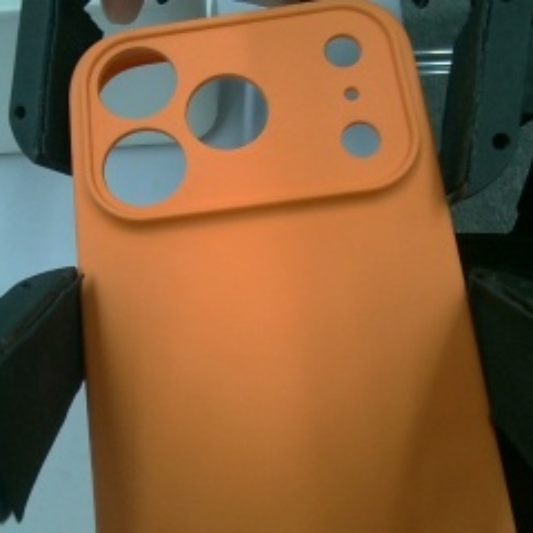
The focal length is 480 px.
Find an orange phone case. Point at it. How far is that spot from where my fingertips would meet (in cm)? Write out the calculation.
Where the fingertips would meet: at (261, 298), depth ~ 11.4 cm
Orange phone case: at (287, 385), depth ~ 8.3 cm
Forward = object depth - fingertip depth = 8.3 - 11.4 = -3.1 cm
Right of the fingertips ~ 0.2 cm
Down from the fingertips ~ 1.3 cm
Straight-line distance = sqrt(forward**2 + right**2 + down**2) = sqrt((-3.1)**2 + 0.2**2 + 1.3**2) = 3.4 cm
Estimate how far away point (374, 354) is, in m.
0.083
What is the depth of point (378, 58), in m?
0.093
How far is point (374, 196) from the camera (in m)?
0.089
